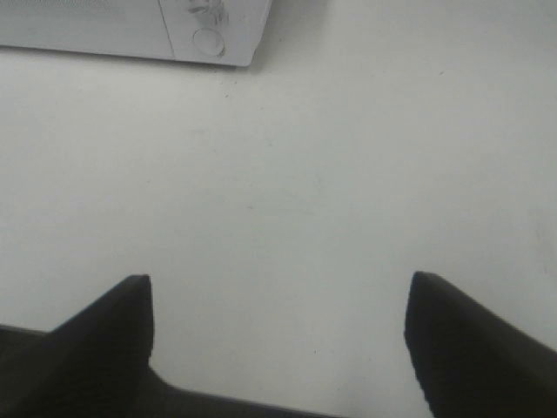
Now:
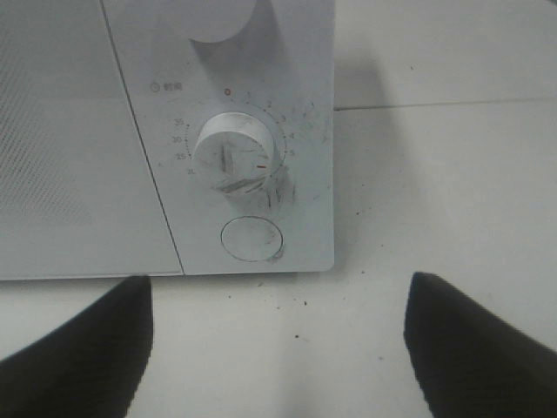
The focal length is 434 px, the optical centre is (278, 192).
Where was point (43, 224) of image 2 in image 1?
[102, 20]
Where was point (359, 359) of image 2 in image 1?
[254, 106]
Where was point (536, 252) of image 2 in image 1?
[365, 70]
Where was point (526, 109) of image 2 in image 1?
out of view
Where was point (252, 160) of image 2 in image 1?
out of view
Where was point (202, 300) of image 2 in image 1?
[184, 74]
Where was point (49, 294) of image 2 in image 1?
[104, 62]
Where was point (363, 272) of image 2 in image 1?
[271, 70]
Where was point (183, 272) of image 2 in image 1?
[174, 57]
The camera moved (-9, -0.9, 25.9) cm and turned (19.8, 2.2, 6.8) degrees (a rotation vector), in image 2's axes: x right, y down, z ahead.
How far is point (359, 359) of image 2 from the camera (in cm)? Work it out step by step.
Same point in image 1: (254, 106)
Lens distortion: small
With the camera's turn undone = (254, 106) rotated by (-19.8, -2.2, -6.8) degrees = (236, 262)
Parallax in x = 236 - 359 = -123 px
Pixels from centre = 236 - 278 = -42 px
Depth = (focal length * move right - pixels from centre * move ahead) / parallax = (434 * (-9) - (-42) * 25.9) / (-123) = (-3906 - (-1087.8)) / (-123) = -2818.2 / (-123) = 22.9 cm
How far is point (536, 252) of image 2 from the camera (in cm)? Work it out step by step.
Same point in image 1: (365, 70)
Lens distortion: small
With the camera's turn undone = (365, 70) rotated by (-19.8, -2.2, -6.8) degrees = (339, 215)
Parallax in x = 339 - 536 = -197 px
Pixels from centre = 339 - 278 = 61 px
Depth = (focal length * move right - pixels from centre * move ahead) / parallax = (434 * (-9) - 61 * 25.9) / (-197) = (-3906 - 1579.9) / (-197) = -5485.9 / (-197) = 27.8 cm
